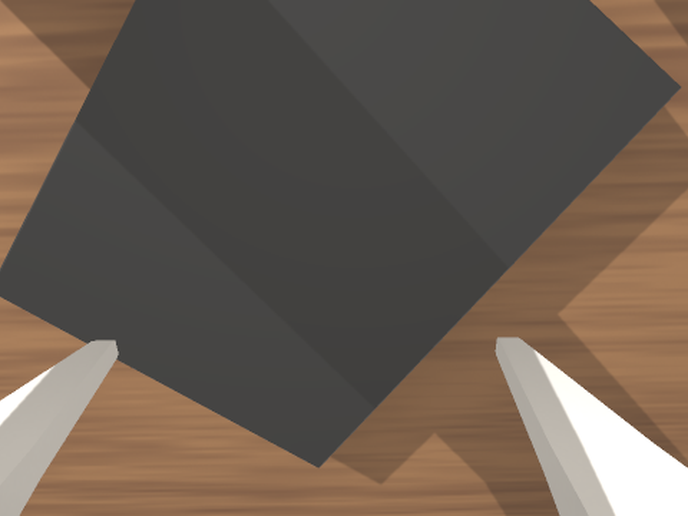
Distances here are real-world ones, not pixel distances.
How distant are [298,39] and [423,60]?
0.039 m

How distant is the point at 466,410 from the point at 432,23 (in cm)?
17.6

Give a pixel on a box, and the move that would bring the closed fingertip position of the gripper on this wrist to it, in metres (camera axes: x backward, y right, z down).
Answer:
(317, 189), offset (-0.062, -0.001, -0.044)

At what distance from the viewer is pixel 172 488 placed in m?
0.278

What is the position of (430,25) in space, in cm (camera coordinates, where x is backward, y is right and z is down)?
(-16.0, 2.7, -7.1)

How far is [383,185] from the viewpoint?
0.594 ft

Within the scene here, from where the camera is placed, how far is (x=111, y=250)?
0.194m

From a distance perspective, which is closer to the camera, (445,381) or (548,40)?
(548,40)

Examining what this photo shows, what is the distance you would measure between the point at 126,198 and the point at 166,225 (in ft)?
0.053

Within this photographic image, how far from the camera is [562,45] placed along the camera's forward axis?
161 mm

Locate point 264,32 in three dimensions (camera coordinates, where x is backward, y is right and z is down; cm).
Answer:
(-16.2, -2.4, -6.9)

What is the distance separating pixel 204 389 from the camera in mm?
219

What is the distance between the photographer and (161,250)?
19.3 centimetres

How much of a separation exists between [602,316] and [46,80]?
243 mm

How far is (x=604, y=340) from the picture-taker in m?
0.235

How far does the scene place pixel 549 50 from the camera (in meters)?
0.162
